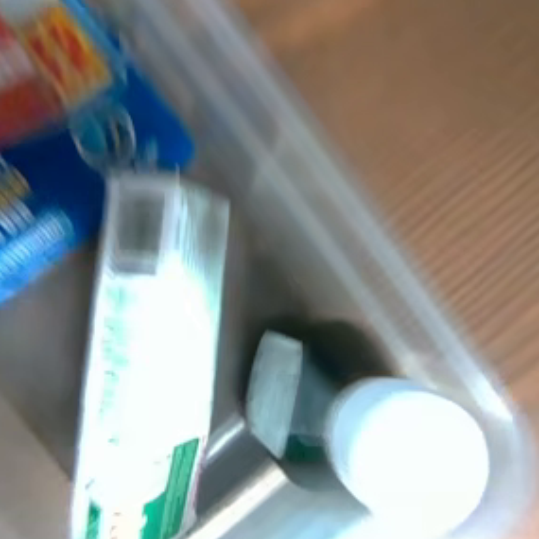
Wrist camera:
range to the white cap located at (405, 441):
13.2 cm.
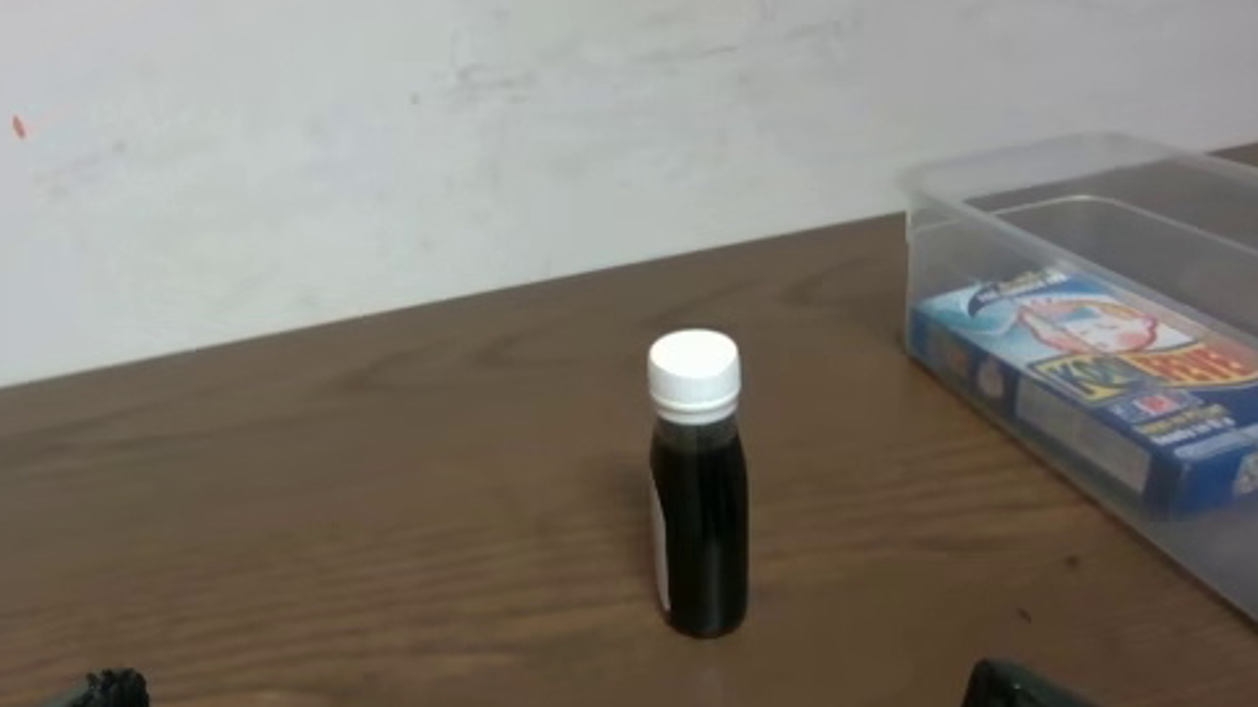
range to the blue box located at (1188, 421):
30.3 cm.
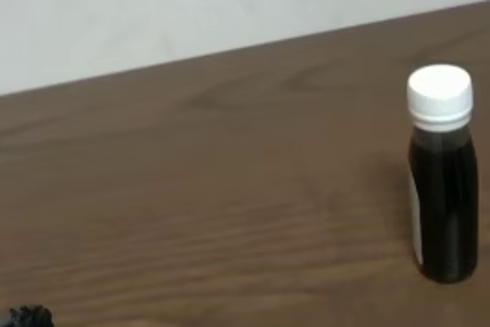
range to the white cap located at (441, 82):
27.8 cm.
